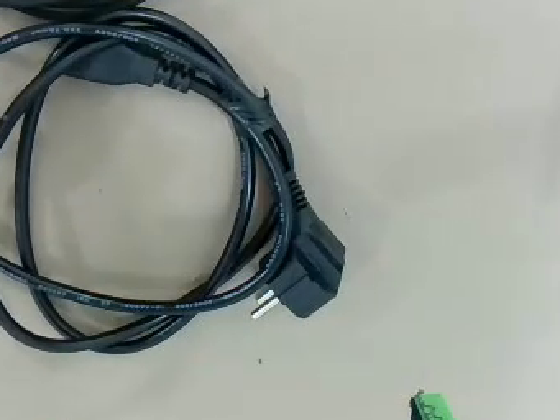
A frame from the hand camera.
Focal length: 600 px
distance from the surface at (409, 351) to the surface at (411, 35):
0.177m.
the surface at (214, 166) to the surface at (555, 312) dist:
0.243m.
the surface at (178, 138) distance from viewpoint:
0.273m.
d(the surface at (178, 138), the surface at (184, 27)):
0.054m.
the surface at (184, 27) observed depth:
0.243m.
the surface at (409, 351) z distance from camera:
0.333m.
